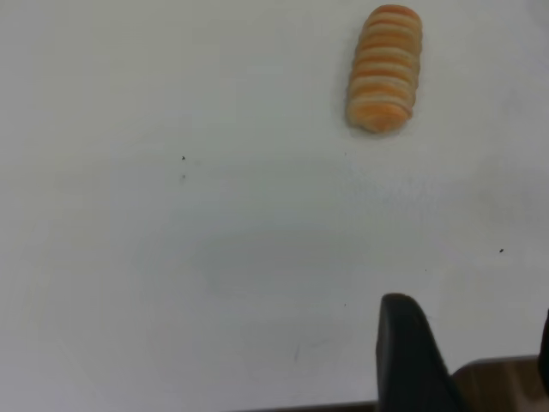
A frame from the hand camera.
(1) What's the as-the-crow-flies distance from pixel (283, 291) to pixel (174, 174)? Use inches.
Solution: Estimated: 6.1 inches.
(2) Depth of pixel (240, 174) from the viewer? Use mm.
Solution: Around 498 millimetres.
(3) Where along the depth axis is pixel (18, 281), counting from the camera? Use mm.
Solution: I'd estimate 450 millimetres.
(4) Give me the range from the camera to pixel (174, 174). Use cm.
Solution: Somewhere near 49.9 centimetres.
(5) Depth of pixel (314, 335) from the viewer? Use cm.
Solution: That's 42.7 centimetres.
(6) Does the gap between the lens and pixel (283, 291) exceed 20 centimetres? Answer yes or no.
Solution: Yes
